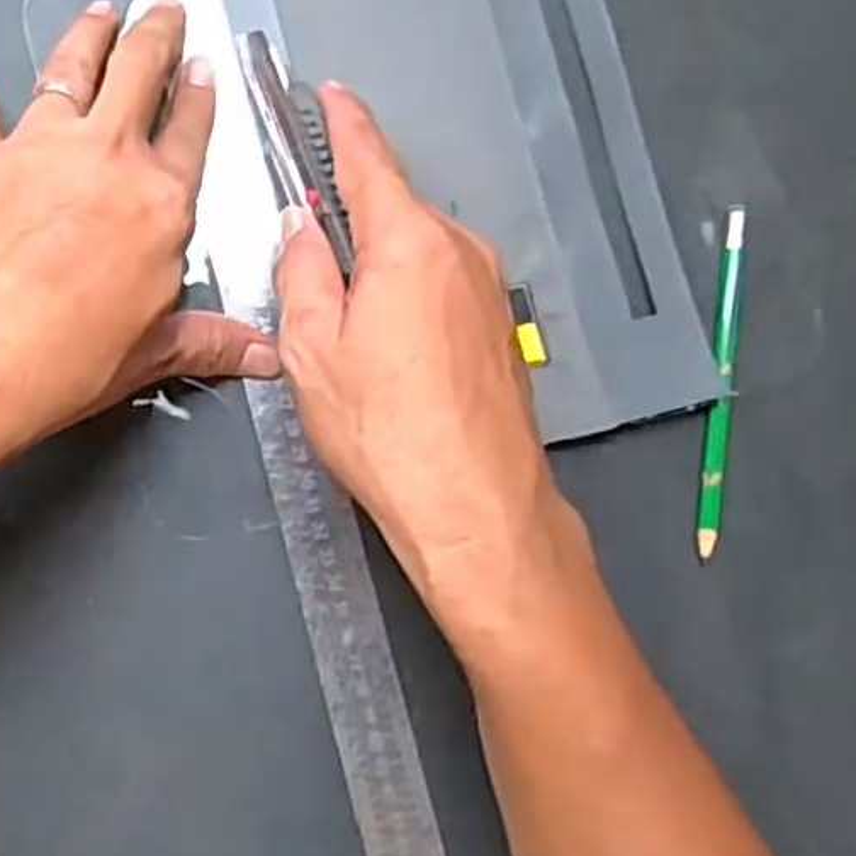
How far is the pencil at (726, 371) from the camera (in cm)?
40.4
